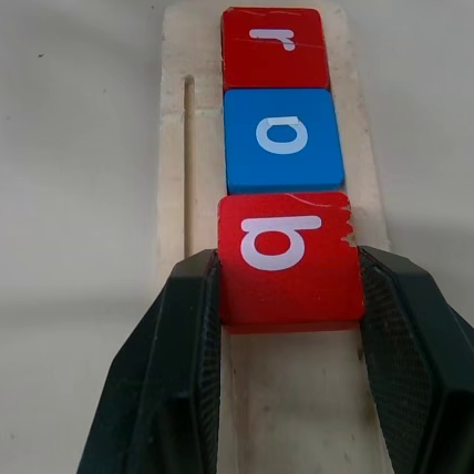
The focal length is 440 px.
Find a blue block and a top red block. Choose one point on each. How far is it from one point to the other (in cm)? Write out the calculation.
Blue block: pixel (284, 148), depth ≈ 11.6 cm
Top red block: pixel (274, 45), depth ≈ 12.9 cm
Gap in the image plane ≈ 3.3 cm
Depth gap = 12.9 − 11.6 = 1.3 cm
Distance = √(gap in the image plane² + depth gap²) = √(3.3² + 1.3²) = 3.5 cm
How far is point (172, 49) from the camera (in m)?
0.138
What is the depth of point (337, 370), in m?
0.102
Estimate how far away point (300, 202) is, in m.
0.100
